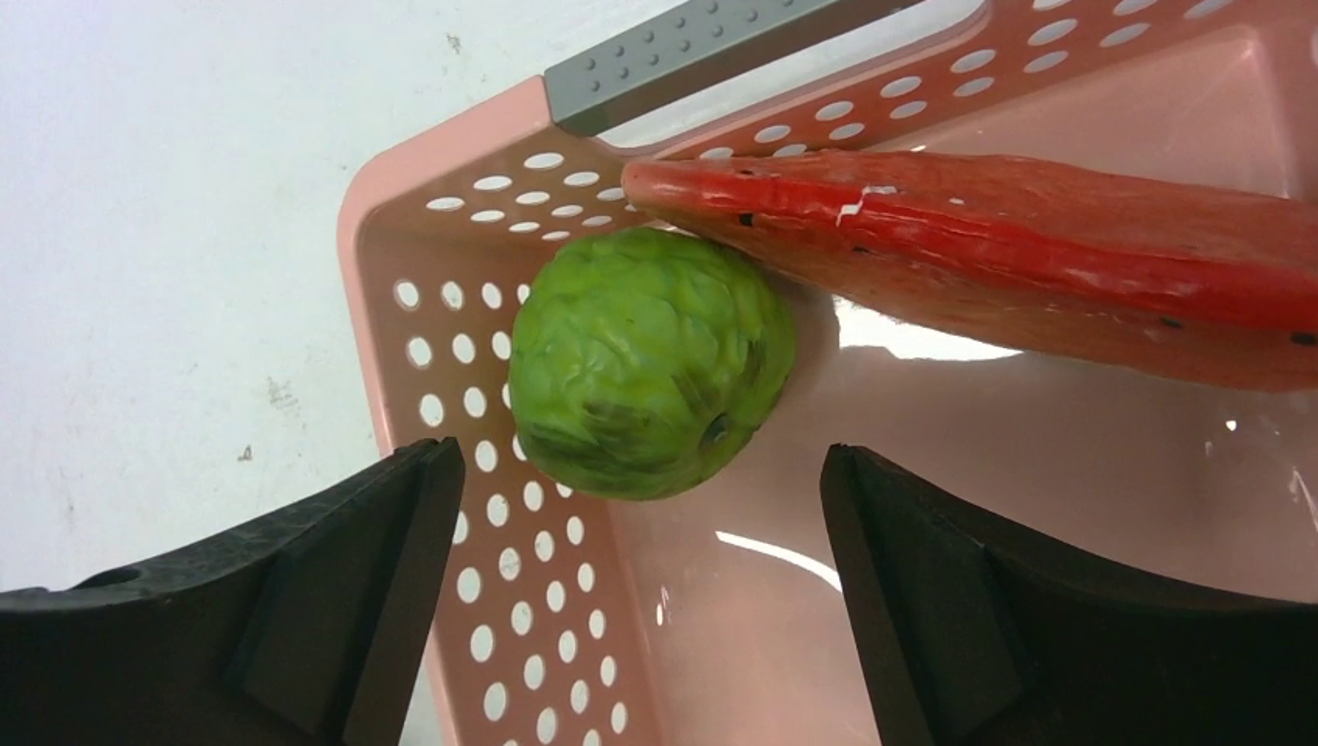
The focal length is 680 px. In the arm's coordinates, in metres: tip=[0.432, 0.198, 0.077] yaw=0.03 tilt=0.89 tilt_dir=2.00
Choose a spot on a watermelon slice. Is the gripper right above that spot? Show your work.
Watermelon slice: pixel (1049, 257)
Where the gripper would land: (640, 454)
Gap right in the picture ≈ 0.077 m
Gap up in the picture ≈ 0.041 m
Picture right, in the arm's axes = (cos(yaw), sin(yaw)) = (cos(0.03), sin(0.03)) = (1.000, 0.030)
Picture up, in the arm's axes = (-sin(yaw), cos(yaw)) = (-0.030, 1.000)
Move = gap right × picture right + gap up × picture up = 0.077 × (1.000, 0.030) + 0.041 × (-0.030, 1.000) = (0.076, 0.043) m
Target = tip + move = (0.432, 0.198) + (0.076, 0.043) = (0.508, 0.241) m
Distance to move = √(0.076² + 0.043²) = 0.087 m
Lined up (within 0.02 m)? 0.087 ≥ 0.02, so no
